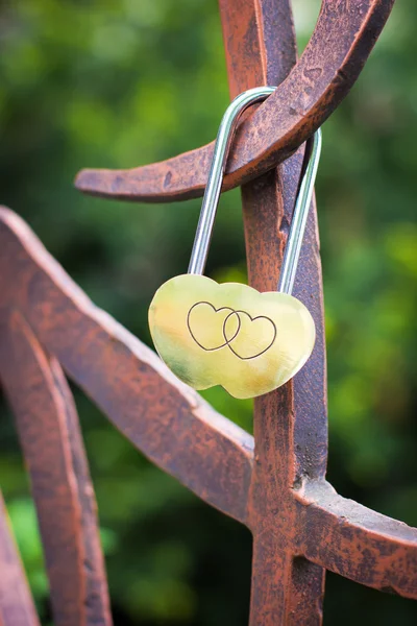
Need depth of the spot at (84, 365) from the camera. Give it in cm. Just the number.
47.6
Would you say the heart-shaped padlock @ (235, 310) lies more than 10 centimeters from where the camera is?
Yep
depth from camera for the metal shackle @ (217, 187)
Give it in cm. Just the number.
36.1
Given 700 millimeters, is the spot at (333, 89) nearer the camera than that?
Yep
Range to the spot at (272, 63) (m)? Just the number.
0.371
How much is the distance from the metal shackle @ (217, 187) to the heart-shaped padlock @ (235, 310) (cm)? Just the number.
4.4
